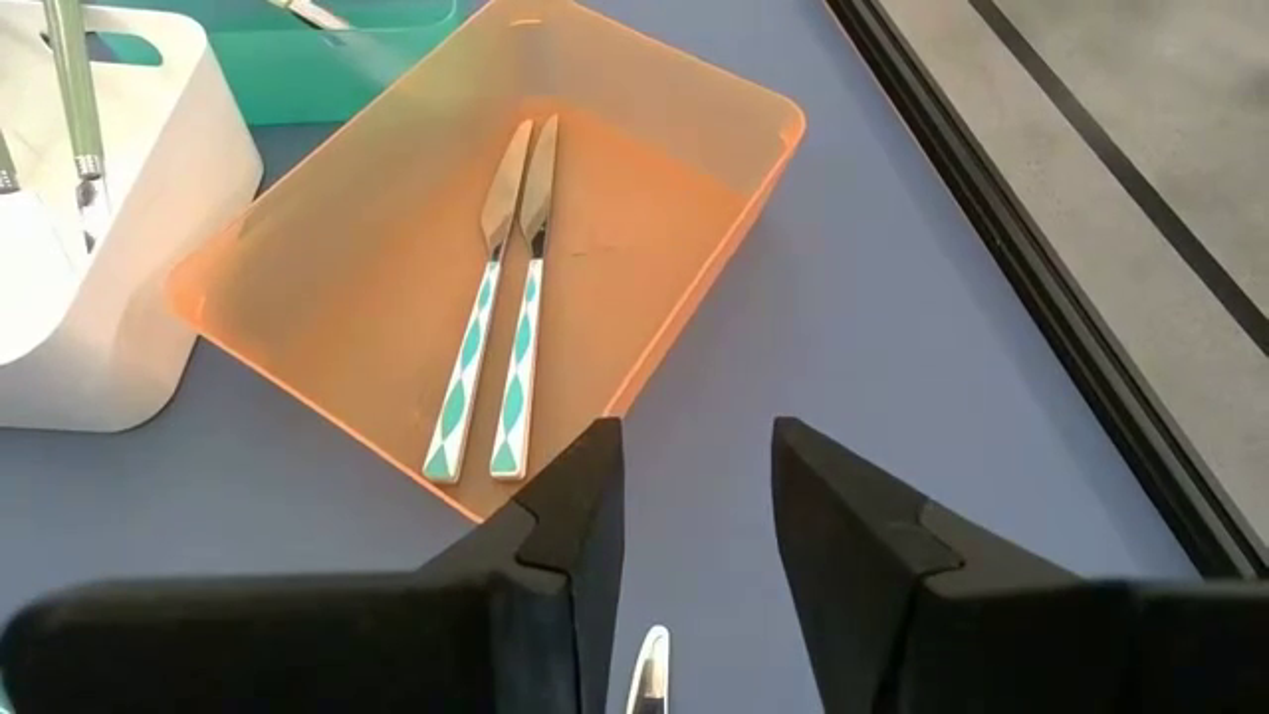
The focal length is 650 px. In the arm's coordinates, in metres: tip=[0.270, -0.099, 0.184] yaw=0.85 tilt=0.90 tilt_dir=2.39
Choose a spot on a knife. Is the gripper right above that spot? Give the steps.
Knife: pixel (72, 66)
Spot straight below the gripper: (637, 627)
Gap right in the image ≈ -0.267 m
Gap up in the image ≈ 0.225 m
Image right, in the arm's axes = (cos(yaw), sin(yaw)) = (cos(0.85), sin(0.85)) = (0.660, 0.751)
Image up, in the arm's axes = (-sin(yaw), cos(yaw)) = (-0.751, 0.660)
Move = gap right × image right + gap up × image up = -0.267 × (0.660, 0.751) + 0.225 × (-0.751, 0.660) = (-0.345, -0.052) m
Target = tip + move = (0.270, -0.099) + (-0.345, -0.052) = (-0.075, -0.151) m
Distance to move = √((-0.345)² + (-0.052)²) = 0.349 m
Lined up (within 0.02 m)? 0.349 ≥ 0.02, so no
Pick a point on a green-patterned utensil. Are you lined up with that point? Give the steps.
Green-patterned utensil: pixel (508, 465)
Spot straight below the gripper: (637, 627)
Gap right in the image ≈ -0.058 m
Gap up in the image ≈ 0.065 m
Image right, in the arm's axes = (cos(yaw), sin(yaw)) = (cos(0.85), sin(0.85)) = (0.660, 0.751)
Image up, in the arm's axes = (-sin(yaw), cos(yaw)) = (-0.751, 0.660)
Move = gap right × image right + gap up × image up = -0.058 × (0.660, 0.751) + 0.065 × (-0.751, 0.660) = (-0.087, -0.001) m
Target = tip + move = (0.270, -0.099) + (-0.087, -0.001) = (0.183, -0.100) m
Distance to move = √((-0.087)² + (-0.001)²) = 0.087 m
Lined up (within 0.02 m)? 0.087 ≥ 0.02, so no
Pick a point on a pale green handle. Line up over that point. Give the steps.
Pale green handle: pixel (443, 465)
Spot straight below the gripper: (637, 627)
Gap right in the image ≈ -0.087 m
Gap up in the image ≈ 0.064 m
Image right, in the arm's axes = (cos(yaw), sin(yaw)) = (cos(0.85), sin(0.85)) = (0.660, 0.751)
Image up, in the arm's axes = (-sin(yaw), cos(yaw)) = (-0.751, 0.660)
Move = gap right × image right + gap up × image up = -0.087 × (0.660, 0.751) + 0.064 × (-0.751, 0.660) = (-0.105, -0.023) m
Target = tip + move = (0.270, -0.099) + (-0.105, -0.023) = (0.165, -0.122) m
Distance to move = √((-0.105)² + (-0.023)²) = 0.107 m
Lined up before moving (within 0.02 m)? 0.107 ≥ 0.02, so no
